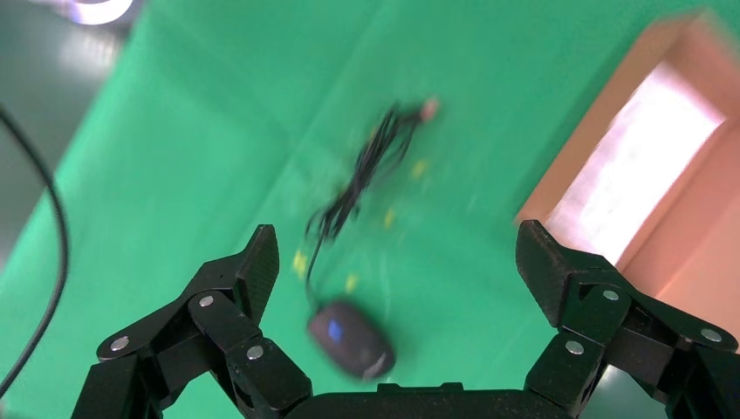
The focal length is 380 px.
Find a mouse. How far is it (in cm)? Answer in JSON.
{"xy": [348, 340], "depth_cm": 38.3}
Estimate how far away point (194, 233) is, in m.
0.350
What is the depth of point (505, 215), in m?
0.400
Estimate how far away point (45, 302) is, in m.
0.338
